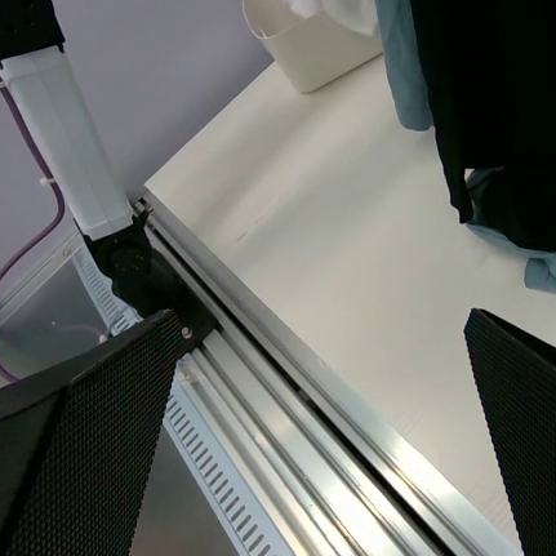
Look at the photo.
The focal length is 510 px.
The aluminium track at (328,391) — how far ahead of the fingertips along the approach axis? 13.3 centimeters.
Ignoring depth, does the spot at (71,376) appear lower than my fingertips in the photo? Yes.
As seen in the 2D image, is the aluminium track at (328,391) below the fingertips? Yes.
